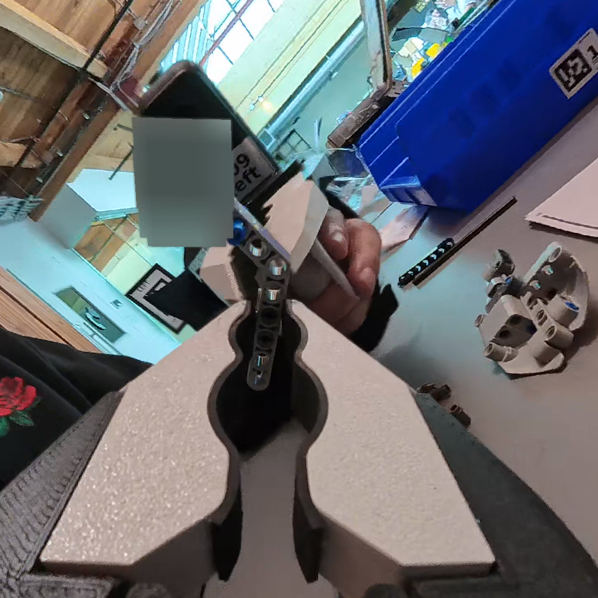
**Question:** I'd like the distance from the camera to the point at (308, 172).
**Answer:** 23.3 cm from the camera.

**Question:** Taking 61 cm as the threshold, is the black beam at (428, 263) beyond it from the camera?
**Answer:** No.

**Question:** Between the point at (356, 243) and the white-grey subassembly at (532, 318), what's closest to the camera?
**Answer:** The white-grey subassembly at (532, 318) is nearer.

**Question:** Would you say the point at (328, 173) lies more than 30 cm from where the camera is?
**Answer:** Yes.

